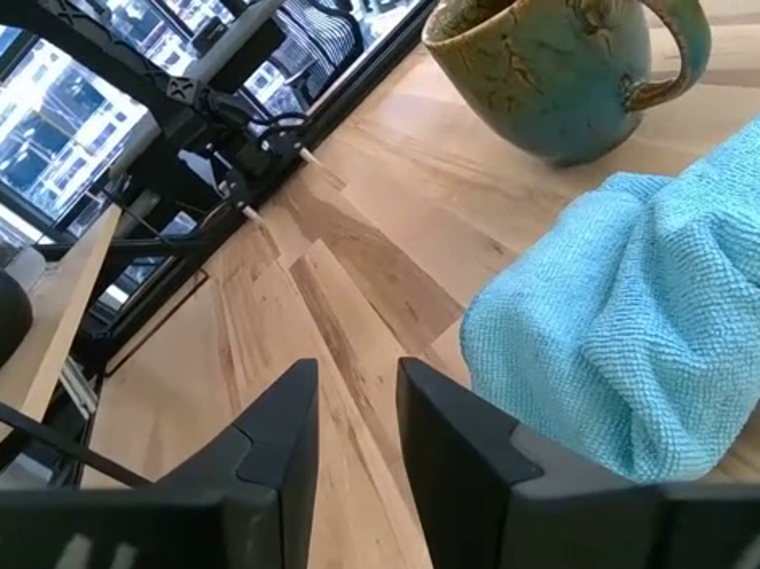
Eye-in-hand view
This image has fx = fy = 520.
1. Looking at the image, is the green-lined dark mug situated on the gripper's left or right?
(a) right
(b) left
a
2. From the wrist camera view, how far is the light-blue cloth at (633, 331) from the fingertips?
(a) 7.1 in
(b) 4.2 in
b
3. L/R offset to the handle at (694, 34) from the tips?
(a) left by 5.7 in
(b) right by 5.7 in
b
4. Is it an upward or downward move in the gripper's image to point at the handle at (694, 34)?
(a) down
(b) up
b
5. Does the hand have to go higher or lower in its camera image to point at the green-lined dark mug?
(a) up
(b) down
a
